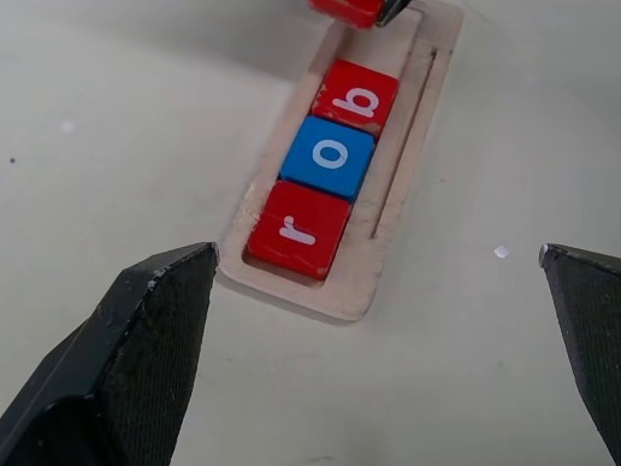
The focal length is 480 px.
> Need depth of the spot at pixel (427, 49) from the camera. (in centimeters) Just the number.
22.2
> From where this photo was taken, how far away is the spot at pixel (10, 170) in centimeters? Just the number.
19.7
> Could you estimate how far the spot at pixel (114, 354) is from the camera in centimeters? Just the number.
6.3
